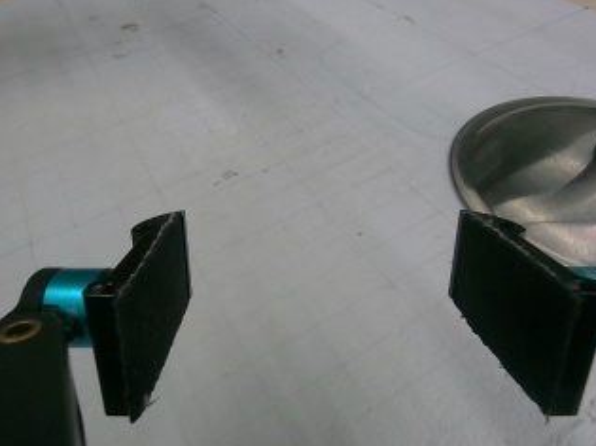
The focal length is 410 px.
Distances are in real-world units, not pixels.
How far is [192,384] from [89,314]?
0.350 feet

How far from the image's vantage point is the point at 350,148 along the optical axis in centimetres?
24.8

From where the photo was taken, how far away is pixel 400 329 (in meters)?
0.171

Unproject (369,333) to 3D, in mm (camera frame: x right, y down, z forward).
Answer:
(29, 45, 171)

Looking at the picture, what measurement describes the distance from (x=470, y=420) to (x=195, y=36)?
345 millimetres

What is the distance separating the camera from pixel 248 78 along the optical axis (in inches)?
12.01

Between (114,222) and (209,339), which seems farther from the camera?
(114,222)

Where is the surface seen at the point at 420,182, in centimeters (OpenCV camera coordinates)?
(6.6, -2.2, 22.6)

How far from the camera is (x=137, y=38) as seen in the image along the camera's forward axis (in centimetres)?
35.7

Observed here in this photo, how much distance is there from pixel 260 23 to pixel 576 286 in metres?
0.357

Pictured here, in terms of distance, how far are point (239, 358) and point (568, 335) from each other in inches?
4.85

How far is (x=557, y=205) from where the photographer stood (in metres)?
0.205

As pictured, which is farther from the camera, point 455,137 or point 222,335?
point 455,137

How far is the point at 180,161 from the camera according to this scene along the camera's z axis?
9.72 inches

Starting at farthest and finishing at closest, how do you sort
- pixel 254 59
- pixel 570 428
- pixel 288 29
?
pixel 288 29 → pixel 254 59 → pixel 570 428

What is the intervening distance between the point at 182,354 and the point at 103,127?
181 mm

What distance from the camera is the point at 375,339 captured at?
6.65 inches

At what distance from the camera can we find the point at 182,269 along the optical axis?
0.102 metres

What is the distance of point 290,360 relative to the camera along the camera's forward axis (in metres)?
0.165

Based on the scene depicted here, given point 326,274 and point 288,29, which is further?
point 288,29

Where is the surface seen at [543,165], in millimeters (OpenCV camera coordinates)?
(130, -31, 224)

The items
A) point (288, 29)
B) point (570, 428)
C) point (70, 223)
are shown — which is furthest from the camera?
point (288, 29)

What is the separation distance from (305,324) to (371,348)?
29 mm
